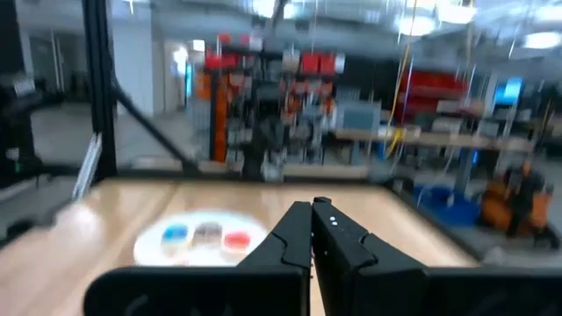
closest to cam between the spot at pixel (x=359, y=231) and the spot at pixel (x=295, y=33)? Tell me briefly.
The spot at pixel (x=359, y=231) is closer to the camera.
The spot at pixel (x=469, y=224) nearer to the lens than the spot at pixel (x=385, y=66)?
Yes
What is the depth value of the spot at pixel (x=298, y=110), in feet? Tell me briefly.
Around 7.0 ft.
